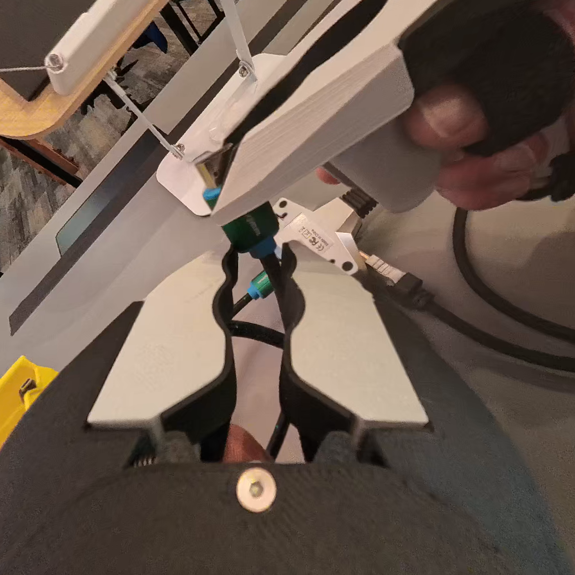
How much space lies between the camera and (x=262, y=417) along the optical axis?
236 millimetres

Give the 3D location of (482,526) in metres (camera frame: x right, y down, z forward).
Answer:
(0.029, 0.036, 0.053)

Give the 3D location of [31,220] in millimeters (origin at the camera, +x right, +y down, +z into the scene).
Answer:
(-2074, -550, 2333)

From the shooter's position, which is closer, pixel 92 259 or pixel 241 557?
pixel 241 557

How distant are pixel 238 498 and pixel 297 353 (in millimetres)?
34

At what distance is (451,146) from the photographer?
91mm

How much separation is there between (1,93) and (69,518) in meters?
0.321

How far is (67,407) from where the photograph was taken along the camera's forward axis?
62 millimetres

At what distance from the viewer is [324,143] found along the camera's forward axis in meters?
0.083

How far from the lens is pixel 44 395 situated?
6.4cm

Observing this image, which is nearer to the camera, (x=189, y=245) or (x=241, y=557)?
(x=241, y=557)

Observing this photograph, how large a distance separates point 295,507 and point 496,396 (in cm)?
17.8

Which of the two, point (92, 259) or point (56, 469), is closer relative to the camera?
point (56, 469)

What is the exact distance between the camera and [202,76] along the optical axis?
1.570ft

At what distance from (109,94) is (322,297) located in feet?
6.414

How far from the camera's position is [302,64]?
0.101 metres

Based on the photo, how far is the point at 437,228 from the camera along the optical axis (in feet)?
0.758
